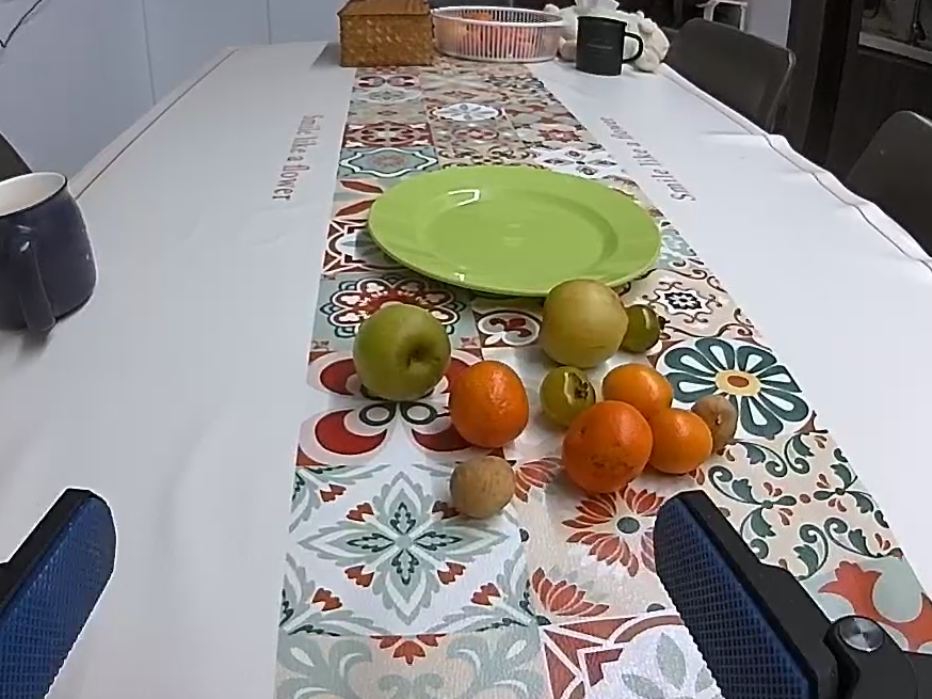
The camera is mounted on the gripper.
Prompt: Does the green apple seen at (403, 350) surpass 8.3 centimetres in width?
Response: no

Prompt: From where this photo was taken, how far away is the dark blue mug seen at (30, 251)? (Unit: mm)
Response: The dark blue mug seen at (30, 251) sits about 354 millimetres away.

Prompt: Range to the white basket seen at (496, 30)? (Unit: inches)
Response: It's roughly 41.4 inches from the lens.

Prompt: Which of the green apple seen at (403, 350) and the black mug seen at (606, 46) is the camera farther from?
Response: My answer is the black mug.

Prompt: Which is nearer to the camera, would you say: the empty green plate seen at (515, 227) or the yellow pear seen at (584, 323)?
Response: The yellow pear, it seems.

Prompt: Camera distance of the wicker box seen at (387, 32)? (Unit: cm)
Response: Close to 102.7 centimetres.

